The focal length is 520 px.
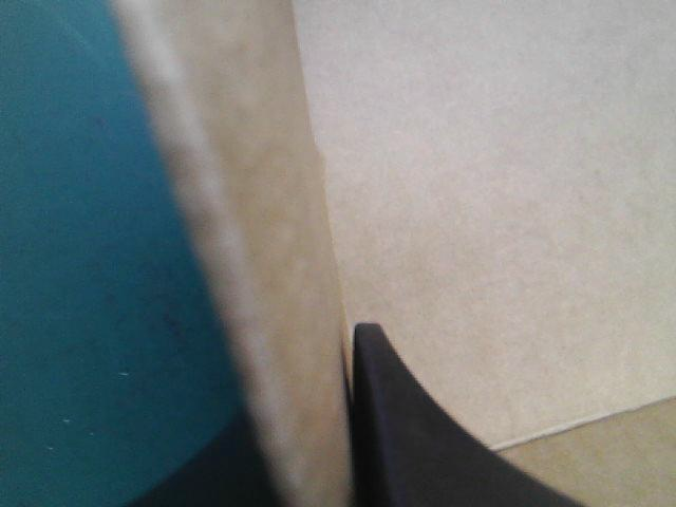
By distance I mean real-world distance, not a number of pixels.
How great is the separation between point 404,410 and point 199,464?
3.1 cm

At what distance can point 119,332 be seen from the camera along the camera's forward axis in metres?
0.201

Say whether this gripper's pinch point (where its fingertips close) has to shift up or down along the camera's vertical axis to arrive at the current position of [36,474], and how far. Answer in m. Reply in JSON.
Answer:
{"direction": "down", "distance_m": 0.068}

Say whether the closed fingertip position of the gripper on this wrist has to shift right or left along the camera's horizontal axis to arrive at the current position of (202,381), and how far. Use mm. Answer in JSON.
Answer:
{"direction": "left", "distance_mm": 54}

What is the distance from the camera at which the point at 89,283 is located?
196 millimetres

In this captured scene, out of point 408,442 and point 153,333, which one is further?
point 153,333

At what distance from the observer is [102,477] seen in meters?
0.213

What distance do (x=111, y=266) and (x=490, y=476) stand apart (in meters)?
0.167

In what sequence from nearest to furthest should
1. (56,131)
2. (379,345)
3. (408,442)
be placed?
(408,442) → (379,345) → (56,131)

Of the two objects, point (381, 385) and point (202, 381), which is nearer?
point (381, 385)

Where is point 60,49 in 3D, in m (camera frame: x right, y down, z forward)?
(-0.092, -0.060, 0.178)

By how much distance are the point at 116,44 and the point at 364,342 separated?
0.137 meters

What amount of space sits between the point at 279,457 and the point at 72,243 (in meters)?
0.153

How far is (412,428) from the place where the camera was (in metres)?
0.076

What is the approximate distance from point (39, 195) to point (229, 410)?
0.355 feet

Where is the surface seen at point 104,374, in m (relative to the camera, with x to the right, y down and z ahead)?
(-0.089, 0.057, 0.204)

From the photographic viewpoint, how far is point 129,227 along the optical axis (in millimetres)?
193

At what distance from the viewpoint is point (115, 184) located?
18.9 cm

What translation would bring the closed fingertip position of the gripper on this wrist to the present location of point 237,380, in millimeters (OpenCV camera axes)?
(-40, 30, 89)

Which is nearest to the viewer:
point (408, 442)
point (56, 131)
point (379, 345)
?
point (408, 442)

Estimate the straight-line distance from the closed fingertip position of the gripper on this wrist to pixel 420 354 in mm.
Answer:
86

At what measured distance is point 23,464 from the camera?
0.687 feet

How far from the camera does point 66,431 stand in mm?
208

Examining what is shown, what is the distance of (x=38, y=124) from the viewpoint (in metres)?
0.183

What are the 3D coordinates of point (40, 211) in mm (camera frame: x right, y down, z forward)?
(-105, -6, 189)

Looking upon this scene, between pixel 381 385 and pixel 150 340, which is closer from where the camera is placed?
pixel 381 385
